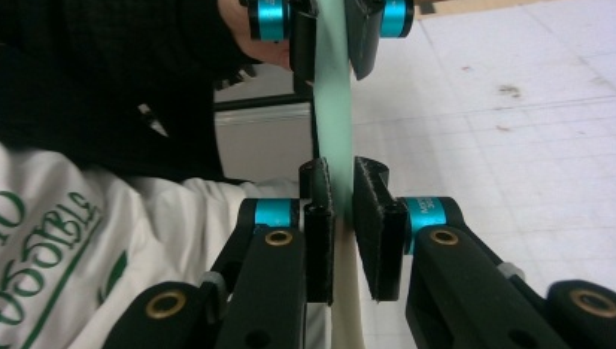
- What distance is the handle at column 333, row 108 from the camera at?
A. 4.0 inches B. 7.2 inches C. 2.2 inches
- A. 4.0 inches
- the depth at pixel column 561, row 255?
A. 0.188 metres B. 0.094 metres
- A. 0.188 metres
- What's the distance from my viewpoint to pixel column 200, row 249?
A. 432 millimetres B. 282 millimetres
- B. 282 millimetres
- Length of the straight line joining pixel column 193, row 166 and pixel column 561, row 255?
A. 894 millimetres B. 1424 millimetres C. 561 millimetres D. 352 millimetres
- D. 352 millimetres
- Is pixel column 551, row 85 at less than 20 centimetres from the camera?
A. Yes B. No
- B. No
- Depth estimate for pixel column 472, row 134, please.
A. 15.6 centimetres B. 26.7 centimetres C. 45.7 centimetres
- B. 26.7 centimetres
